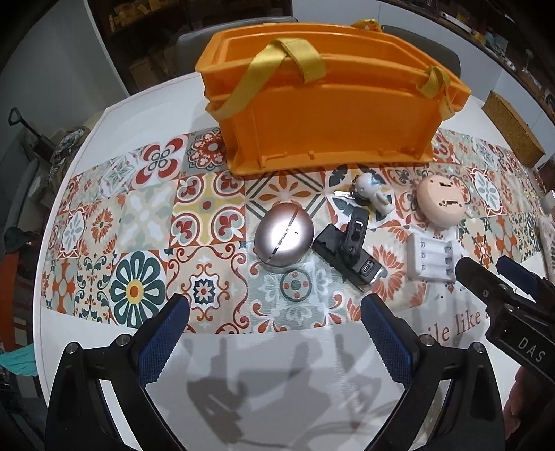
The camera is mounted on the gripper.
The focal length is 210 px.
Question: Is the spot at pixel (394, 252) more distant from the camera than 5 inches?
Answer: Yes

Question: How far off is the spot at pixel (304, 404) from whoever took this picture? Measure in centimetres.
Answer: 15.3

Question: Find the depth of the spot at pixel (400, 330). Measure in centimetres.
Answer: 7.3

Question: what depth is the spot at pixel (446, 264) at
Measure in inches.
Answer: 7.4

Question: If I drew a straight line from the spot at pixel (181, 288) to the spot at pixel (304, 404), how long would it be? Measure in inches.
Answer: 6.7

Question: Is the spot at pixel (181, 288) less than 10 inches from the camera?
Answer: Yes

